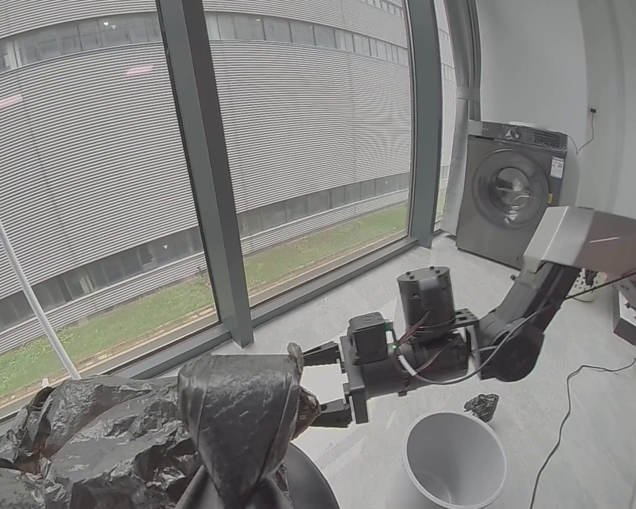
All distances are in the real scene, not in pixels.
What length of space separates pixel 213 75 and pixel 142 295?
0.737m

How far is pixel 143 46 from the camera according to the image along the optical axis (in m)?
0.672

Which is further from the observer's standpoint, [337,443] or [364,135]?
[364,135]

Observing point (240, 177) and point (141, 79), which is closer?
point (141, 79)

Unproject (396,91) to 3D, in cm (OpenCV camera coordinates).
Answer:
(45.8, -88.4, 156.6)

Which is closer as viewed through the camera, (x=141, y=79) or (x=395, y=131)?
(x=141, y=79)

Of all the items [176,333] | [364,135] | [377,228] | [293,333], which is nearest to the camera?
[176,333]

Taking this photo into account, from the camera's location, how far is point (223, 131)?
2.796 feet

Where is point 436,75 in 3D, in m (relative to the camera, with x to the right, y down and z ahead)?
(0.682, -0.972, 1.523)

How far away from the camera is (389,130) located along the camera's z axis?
5.266 ft

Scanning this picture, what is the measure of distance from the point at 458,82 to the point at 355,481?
6.818 ft

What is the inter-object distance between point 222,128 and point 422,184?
4.350 ft

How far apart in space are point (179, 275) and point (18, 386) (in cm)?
69.9

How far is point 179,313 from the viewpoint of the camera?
0.970 meters

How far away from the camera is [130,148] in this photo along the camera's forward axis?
2.376ft

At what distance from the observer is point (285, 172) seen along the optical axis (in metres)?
1.164

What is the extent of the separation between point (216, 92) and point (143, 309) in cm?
74.4

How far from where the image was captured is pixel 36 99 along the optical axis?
0.500 metres

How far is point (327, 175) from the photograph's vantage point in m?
1.343

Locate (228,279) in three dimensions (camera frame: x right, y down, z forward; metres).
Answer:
(-0.309, 0.084, 0.996)

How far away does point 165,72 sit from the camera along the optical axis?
0.741 m

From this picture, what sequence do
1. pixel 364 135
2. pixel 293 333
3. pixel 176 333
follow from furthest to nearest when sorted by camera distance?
pixel 364 135 → pixel 293 333 → pixel 176 333

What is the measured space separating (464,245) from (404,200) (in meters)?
0.467
